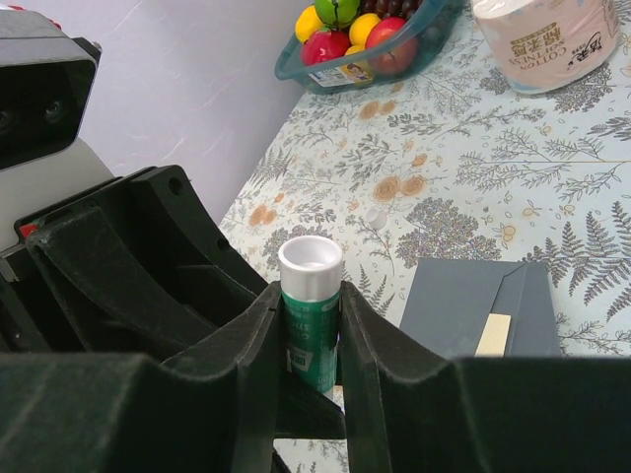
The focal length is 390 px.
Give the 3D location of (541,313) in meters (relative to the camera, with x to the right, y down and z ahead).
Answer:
(0.181, 0.058, 0.307)

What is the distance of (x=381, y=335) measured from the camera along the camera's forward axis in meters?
0.094

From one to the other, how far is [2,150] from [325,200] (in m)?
0.481

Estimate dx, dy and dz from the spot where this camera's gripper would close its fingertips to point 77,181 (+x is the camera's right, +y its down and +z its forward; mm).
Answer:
(-93, -42, 2)

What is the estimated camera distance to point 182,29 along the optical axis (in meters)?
0.706

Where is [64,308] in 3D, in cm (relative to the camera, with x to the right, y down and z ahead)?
(-7.9, 2.1, 12.1)

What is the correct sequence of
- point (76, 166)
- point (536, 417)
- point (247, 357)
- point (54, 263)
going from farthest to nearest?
point (76, 166) > point (54, 263) > point (247, 357) > point (536, 417)

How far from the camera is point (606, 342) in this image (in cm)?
27.8

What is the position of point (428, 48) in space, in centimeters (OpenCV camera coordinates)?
(16.3, -27.9, 55.8)

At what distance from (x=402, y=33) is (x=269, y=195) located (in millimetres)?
345

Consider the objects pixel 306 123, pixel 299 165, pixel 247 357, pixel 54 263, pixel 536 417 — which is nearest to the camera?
pixel 536 417

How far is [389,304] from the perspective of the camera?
0.422 metres

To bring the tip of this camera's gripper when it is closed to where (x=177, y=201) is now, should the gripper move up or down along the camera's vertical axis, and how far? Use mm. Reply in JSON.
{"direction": "up", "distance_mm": 35}

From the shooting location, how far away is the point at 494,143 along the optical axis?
1.405ft

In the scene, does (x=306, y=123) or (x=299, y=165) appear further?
(x=306, y=123)

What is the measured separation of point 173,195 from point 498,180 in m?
0.352

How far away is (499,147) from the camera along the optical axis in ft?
1.379

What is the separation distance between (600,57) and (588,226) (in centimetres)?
18.0

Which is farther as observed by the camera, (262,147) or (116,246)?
(262,147)

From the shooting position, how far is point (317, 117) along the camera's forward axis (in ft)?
2.391

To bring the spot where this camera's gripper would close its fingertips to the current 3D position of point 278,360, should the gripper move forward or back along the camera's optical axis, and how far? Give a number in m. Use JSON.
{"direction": "back", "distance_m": 0.022}

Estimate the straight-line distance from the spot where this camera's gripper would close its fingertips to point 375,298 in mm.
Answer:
302

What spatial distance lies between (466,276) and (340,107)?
1.400ft

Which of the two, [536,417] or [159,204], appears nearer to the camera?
[536,417]

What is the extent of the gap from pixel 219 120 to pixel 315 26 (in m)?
0.259

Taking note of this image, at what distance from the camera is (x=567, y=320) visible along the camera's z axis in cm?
30.2

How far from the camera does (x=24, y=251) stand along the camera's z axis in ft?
0.399
